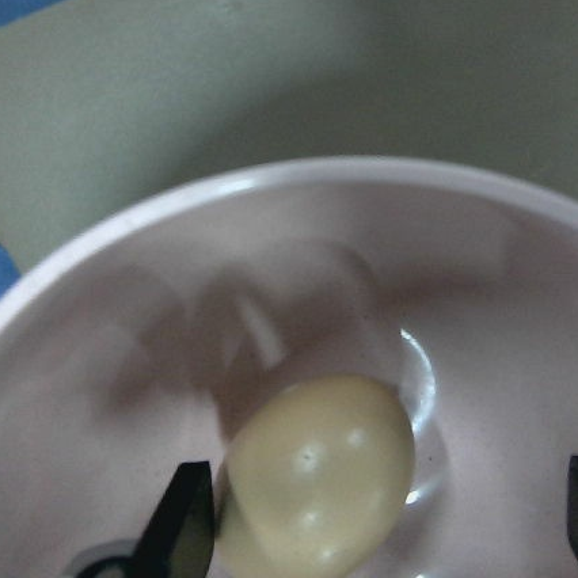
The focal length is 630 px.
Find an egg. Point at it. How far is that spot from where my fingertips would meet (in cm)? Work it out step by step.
Where the fingertips would meet: at (386, 480), depth ≈ 16.0 cm
Egg: at (316, 472), depth ≈ 13.9 cm
Forward = object depth - fingertip depth = 13.9 - 16.0 = -2.1 cm
Right of the fingertips ≈ -1.7 cm
Down from the fingertips ≈ -0.9 cm
Straight-line distance = √(forward² + right² + down²) = √((-2.1)² + (-1.7)² + (-0.9)²) = 2.8 cm
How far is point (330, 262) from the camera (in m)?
0.152
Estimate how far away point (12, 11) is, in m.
0.144
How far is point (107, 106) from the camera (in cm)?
15.1
